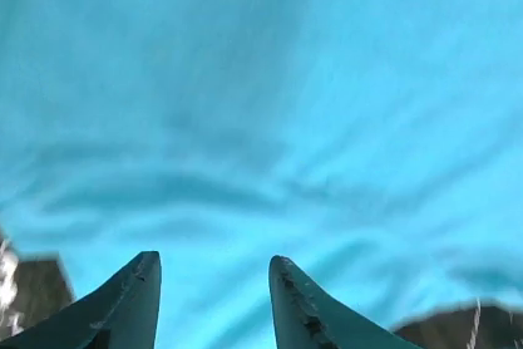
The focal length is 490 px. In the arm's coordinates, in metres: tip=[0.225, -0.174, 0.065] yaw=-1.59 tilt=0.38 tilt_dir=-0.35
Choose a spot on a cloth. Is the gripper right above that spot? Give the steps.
Cloth: pixel (365, 91)
Spot straight below the gripper: (198, 185)
Error right in the image ≈ 0.063 m
Error up in the image ≈ 0.038 m
Image right, in the arm's axes = (cos(yaw), sin(yaw)) = (cos(-1.59), sin(-1.59)) = (-0.019, -1.000)
Image up, in the arm's axes = (-sin(yaw), cos(yaw)) = (1.000, -0.019)
Move = error right × image right + error up × image up = 0.063 × (-0.019, -1.000) + 0.038 × (1.000, -0.019) = (0.037, -0.064) m
Target = tip + move = (0.225, -0.174) + (0.037, -0.064) = (0.262, -0.238) m
Distance to move = √(0.037² + (-0.064)²) = 0.074 m
Lined up (within 0.02 m)? 0.074 ≥ 0.02, so no
